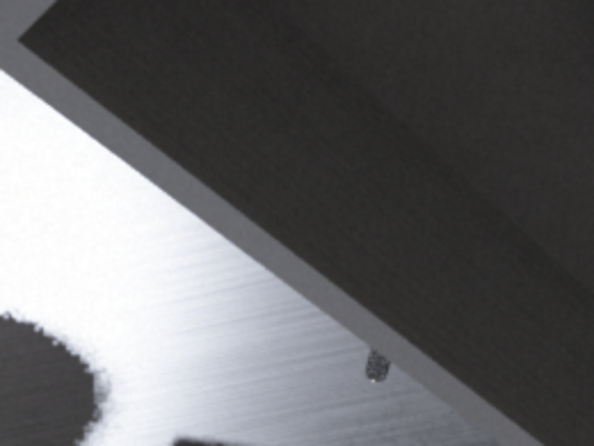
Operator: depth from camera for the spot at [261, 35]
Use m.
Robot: 0.207
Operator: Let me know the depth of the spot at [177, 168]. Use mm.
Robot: 163
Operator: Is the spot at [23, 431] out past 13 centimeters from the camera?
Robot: Yes
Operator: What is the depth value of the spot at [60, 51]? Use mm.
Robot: 155
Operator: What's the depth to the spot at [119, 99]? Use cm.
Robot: 16.0
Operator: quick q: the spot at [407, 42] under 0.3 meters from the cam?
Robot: Yes
